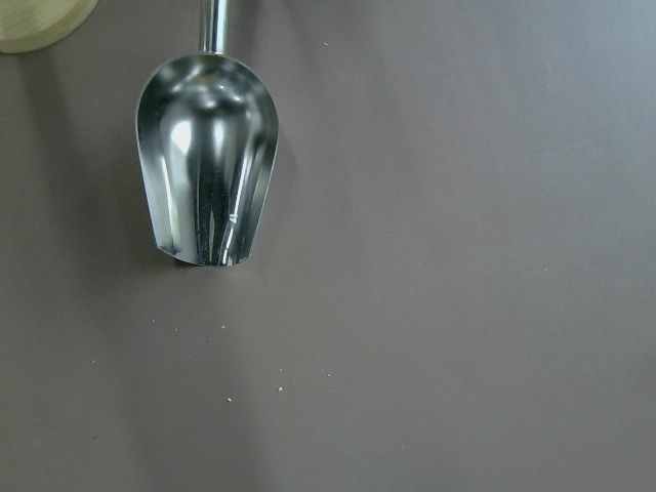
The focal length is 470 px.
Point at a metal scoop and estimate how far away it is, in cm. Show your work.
Location: (206, 112)
Edges: (136, 132), (277, 132)
Size in the image = 277 - 136 = 141 px
True size: about 9.6 cm
Depth = focal length * true size / size in the image = 470 * 9.6 / 141 = 32.0 cm
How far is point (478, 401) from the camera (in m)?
0.366
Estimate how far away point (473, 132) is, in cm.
36.6
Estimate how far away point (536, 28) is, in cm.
36.7
